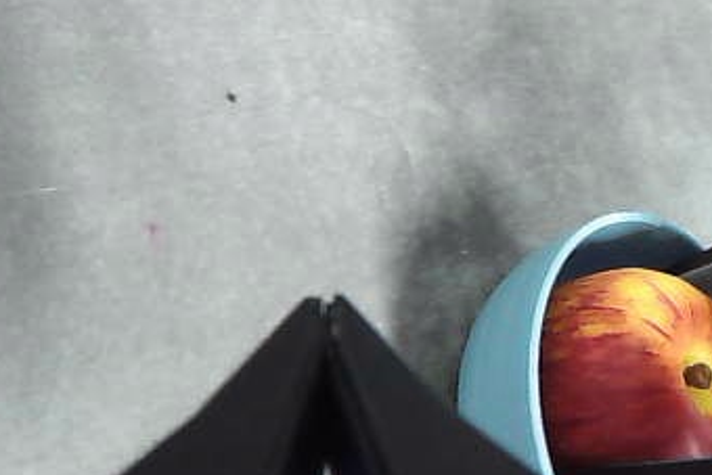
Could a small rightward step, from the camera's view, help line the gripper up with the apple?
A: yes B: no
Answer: A
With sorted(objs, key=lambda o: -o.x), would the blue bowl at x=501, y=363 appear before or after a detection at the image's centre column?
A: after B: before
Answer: B
